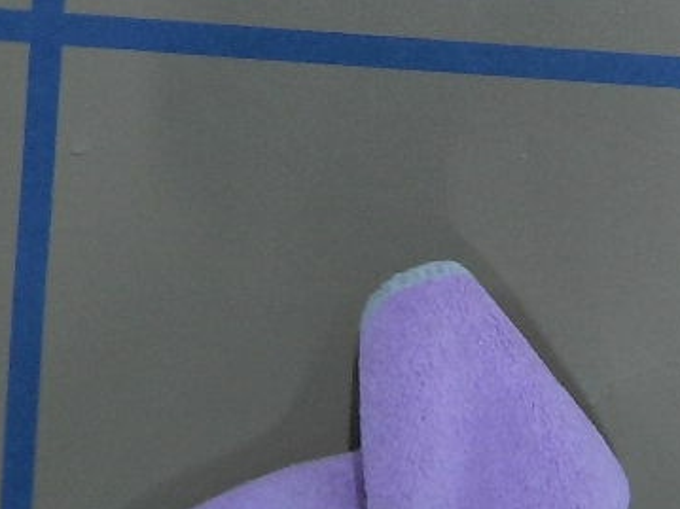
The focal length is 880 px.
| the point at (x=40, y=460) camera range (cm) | 29.4 |
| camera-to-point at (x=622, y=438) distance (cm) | 27.8 |
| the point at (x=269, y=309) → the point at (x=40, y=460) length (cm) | 8.7 |
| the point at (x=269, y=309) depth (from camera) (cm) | 28.2 |
